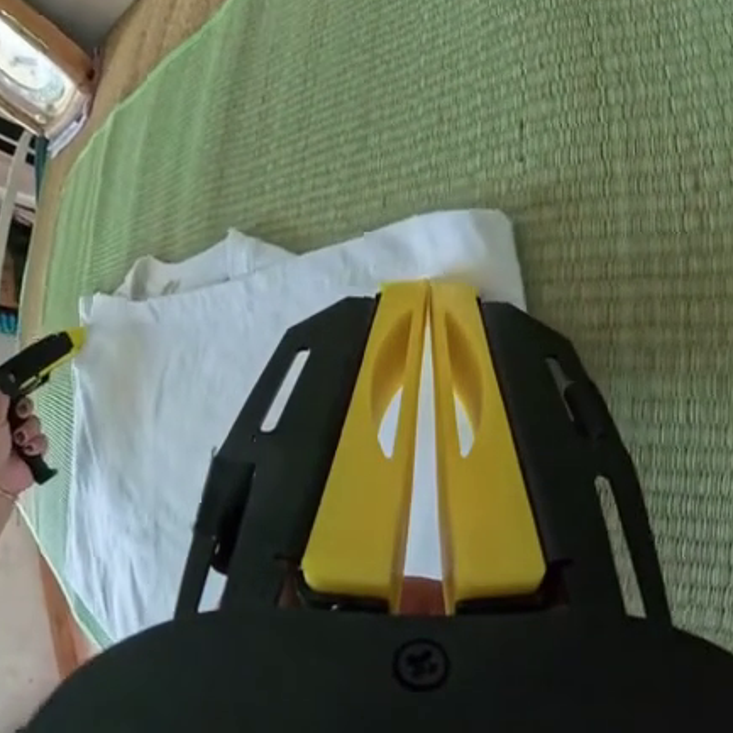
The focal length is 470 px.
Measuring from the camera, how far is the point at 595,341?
15.1cm

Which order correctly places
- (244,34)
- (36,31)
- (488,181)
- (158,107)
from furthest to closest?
(36,31), (158,107), (244,34), (488,181)

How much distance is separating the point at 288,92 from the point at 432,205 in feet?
0.548

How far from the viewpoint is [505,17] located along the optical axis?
0.174 metres

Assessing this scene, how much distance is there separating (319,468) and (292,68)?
31.2 centimetres

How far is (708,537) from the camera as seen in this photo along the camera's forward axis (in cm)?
12.3

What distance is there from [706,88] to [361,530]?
7.03 inches

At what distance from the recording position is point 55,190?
887 mm

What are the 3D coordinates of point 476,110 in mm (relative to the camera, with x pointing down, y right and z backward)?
(-114, 48, -186)

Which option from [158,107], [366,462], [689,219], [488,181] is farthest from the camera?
[158,107]

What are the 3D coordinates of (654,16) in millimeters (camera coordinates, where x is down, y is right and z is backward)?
(-137, 112, -129)

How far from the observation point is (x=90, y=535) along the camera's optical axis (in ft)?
1.689

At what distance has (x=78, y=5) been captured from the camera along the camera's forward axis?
0.660m

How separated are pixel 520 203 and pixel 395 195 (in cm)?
6.9

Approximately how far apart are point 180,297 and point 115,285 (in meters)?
0.207

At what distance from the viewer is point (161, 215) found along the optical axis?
41.7cm

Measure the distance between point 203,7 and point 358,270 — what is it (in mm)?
449

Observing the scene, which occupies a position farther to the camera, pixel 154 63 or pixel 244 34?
pixel 154 63

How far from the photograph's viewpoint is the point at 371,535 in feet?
0.225

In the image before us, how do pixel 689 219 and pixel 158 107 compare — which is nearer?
pixel 689 219

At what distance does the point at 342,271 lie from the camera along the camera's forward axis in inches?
9.14

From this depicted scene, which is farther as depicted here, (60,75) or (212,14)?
(60,75)

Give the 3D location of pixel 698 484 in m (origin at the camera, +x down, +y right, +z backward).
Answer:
(0.042, 0.105, -0.126)
